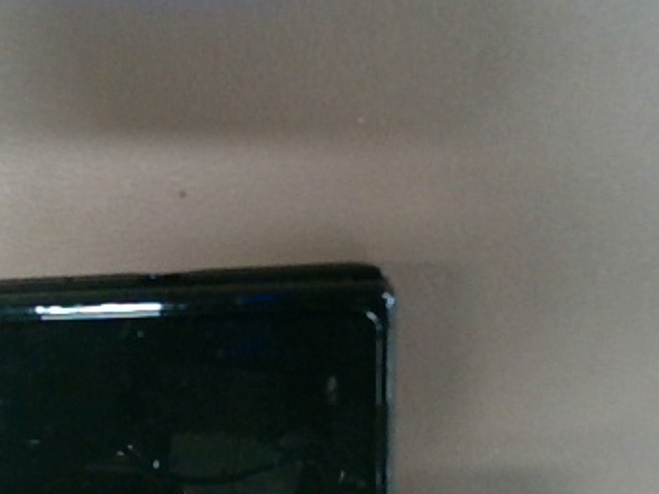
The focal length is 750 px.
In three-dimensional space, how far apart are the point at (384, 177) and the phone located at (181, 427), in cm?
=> 5.1
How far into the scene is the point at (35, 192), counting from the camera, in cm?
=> 11.1
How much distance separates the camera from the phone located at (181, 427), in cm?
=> 12.0
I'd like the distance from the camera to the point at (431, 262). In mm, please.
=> 121
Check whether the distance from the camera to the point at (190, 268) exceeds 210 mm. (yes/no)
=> No.
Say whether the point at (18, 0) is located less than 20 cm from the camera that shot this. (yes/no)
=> Yes.
